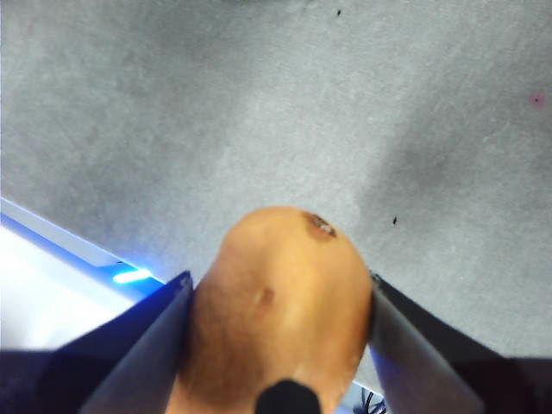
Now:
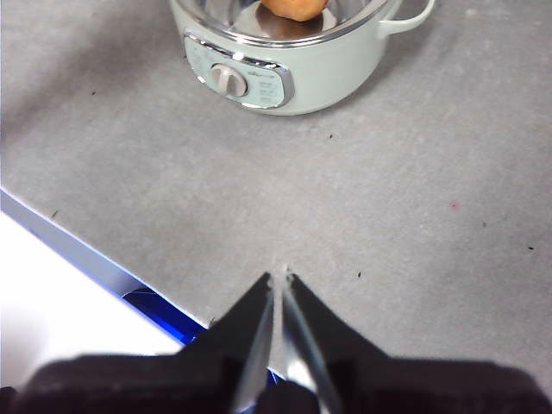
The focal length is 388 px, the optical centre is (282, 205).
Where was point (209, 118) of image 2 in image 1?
[154, 13]
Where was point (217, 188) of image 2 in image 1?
[185, 121]
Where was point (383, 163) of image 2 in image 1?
[424, 45]
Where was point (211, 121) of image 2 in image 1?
[159, 17]
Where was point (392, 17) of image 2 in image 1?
out of view
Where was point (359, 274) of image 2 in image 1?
[394, 220]
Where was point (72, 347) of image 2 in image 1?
[56, 337]
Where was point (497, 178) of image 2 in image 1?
out of view
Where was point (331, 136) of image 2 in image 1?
[339, 12]
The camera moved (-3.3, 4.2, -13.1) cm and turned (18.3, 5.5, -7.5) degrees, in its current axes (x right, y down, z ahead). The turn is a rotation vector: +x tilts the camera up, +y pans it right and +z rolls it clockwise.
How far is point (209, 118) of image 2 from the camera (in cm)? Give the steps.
In image 1: (154, 13)
Lens distortion: small
With the camera's turn undone = (154, 13) rotated by (-18.3, -5.5, 7.5) degrees = (144, 131)
Disparity in x = 144 - 209 = -65 px
Pixels from centre = 144 - 282 = -138 px
Depth = (focal length · move right - pixels from centre · move ahead) / disparity = (388 · (-3.3) - (-138) · (-13.1)) / (-65) = (-1280.4 - 1807.8) / (-65) = -3088.2 / (-65) = 47.5 cm
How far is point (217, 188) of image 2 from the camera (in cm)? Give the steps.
In image 1: (185, 121)
Lens distortion: small
With the camera's turn undone = (185, 121) rotated by (-18.3, -5.5, 7.5) degrees = (151, 231)
Disparity in x = 151 - 217 = -66 px
Pixels from centre = 151 - 282 = -131 px
Depth = (focal length · move right - pixels from centre · move ahead) / disparity = (388 · (-3.3) - (-131) · (-13.1)) / (-66) = (-1280.4 - 1716.1) / (-66) = -2996.5 / (-66) = 45.4 cm
